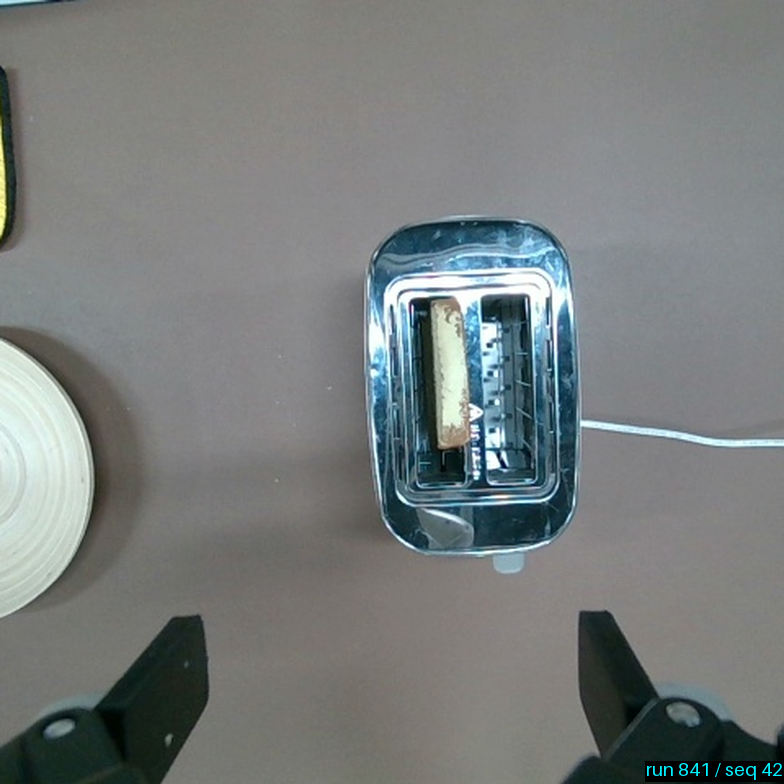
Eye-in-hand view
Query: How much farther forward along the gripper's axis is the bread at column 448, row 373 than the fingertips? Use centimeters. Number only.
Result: 29
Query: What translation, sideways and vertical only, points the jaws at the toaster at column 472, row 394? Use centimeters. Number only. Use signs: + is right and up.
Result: [4, 2]
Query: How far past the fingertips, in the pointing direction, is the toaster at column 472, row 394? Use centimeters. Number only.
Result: 31
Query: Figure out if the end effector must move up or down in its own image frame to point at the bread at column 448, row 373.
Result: up
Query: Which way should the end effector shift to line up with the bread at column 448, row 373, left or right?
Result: right
